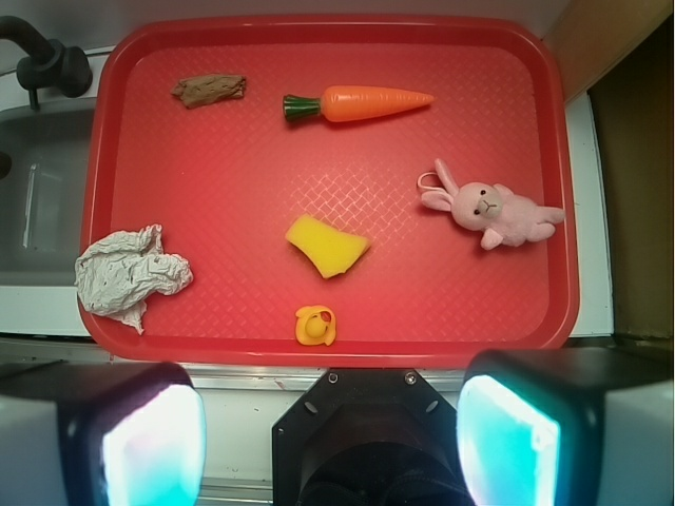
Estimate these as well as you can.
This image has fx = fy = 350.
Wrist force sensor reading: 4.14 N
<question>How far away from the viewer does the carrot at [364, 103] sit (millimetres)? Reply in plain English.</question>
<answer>337 mm or so.</answer>
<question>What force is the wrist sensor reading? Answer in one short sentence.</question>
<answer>The wrist force sensor reads 4.14 N.</answer>
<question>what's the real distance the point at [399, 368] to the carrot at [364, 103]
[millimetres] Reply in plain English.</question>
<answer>I'd say 254 mm.</answer>
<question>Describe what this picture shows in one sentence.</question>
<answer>A robot's gripper is above a red tray holding a toy carrot, a pink plush rabbit, a small yellow rubber duck, a yellow sponge-like piece, a crumpled white paper or cloth and a small crumpled brown piece, with part of a grey sink and a black tap at the left.</answer>
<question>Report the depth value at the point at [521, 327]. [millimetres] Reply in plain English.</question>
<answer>I'd say 331 mm.</answer>
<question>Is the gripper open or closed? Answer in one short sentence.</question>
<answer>The gripper is open.</answer>
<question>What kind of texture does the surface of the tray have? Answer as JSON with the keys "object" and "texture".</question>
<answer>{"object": "tray", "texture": "raised crisscross pattern"}</answer>
